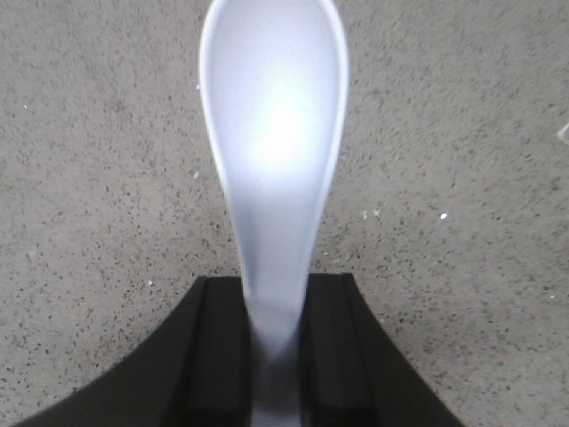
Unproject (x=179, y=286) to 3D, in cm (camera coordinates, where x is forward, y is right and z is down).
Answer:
(29.2, -6.3, 6.1)

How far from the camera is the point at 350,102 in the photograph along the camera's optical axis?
13.32 inches

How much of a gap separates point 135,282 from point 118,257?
0.86 inches

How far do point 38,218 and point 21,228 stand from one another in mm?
13

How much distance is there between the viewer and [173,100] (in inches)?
13.60

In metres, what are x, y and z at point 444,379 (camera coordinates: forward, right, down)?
(0.264, 0.102, 0.109)

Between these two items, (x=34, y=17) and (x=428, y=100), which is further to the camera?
(x=34, y=17)

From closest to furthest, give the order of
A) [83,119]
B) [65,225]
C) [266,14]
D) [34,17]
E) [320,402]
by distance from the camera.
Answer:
[320,402], [266,14], [65,225], [83,119], [34,17]

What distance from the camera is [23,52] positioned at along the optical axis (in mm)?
371

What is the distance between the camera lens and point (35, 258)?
0.998ft

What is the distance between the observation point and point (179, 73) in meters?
0.35

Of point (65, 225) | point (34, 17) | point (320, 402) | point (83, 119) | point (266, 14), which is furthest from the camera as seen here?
point (34, 17)

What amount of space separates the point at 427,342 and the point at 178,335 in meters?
0.23

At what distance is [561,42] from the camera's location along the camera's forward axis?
0.35 m

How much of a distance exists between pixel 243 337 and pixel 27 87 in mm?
351

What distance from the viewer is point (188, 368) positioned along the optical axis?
2.97 inches

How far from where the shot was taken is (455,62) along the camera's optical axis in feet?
1.14

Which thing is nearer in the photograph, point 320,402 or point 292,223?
point 320,402

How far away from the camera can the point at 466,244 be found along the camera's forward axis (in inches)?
11.51

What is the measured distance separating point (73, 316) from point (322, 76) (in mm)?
258

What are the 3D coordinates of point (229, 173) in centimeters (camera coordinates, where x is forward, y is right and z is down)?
(10.1, -1.0, -0.5)

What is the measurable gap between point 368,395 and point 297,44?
7.2 cm
